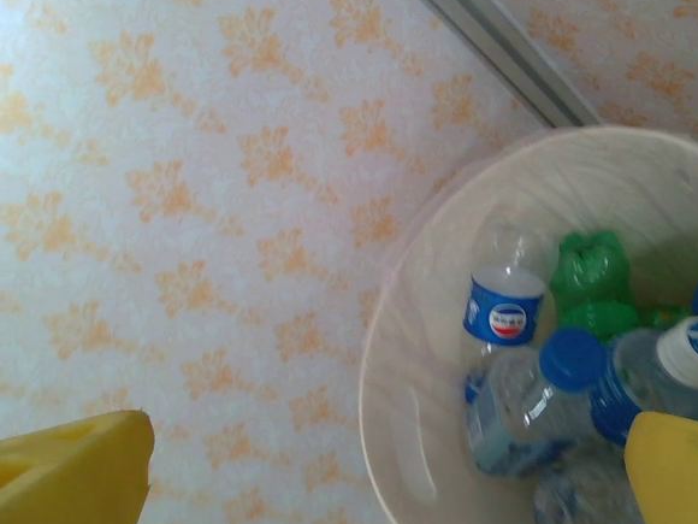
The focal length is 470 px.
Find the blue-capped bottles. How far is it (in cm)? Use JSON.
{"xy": [566, 370], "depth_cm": 24.5}
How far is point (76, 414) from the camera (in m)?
0.429
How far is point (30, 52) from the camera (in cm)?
32.8
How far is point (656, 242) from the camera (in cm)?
35.8
